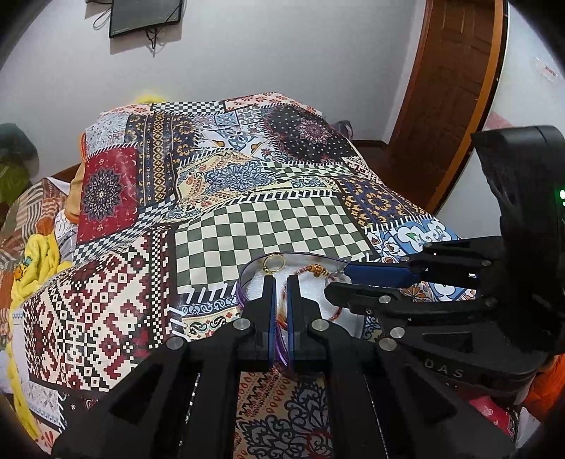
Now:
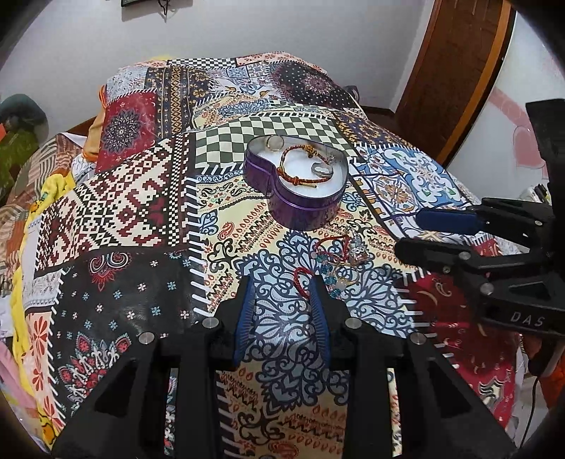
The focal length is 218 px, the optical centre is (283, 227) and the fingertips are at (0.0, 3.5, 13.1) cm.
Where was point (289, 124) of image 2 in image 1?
[288, 212]
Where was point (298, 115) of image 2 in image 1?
[298, 196]
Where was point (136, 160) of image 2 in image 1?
[109, 272]
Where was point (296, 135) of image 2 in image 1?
[297, 229]
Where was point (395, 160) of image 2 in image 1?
[410, 243]
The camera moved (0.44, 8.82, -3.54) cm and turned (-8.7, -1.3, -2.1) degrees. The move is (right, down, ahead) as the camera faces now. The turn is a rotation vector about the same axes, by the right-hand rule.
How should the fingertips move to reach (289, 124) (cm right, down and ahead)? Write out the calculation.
Same point in image 1: (288, 212)
Lens distortion: too large to triangulate
Depth by eye ≈ 27.7 cm
Right of the camera ≈ 0.9 cm
Down from the camera ≈ -14.2 cm
From the fingertips = (right, down, depth) - fingertips = (0.9, -14.2, 27.7) - (0.0, 3.5, 13.1) = (0.9, -17.7, 14.6) cm
Between the fingers? no
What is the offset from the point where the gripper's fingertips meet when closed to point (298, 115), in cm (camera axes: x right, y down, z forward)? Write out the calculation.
Same point in image 1: (298, 196)
Lens distortion: too large to triangulate
Depth by eye ≈ 29.3 cm
Right of the camera ≈ 2.3 cm
Down from the camera ≈ -16.6 cm
From the fingertips = (right, down, depth) - fingertips = (2.3, -16.6, 29.3) - (0.0, 3.5, 13.1) = (2.3, -20.1, 16.2) cm
Between the fingers? no
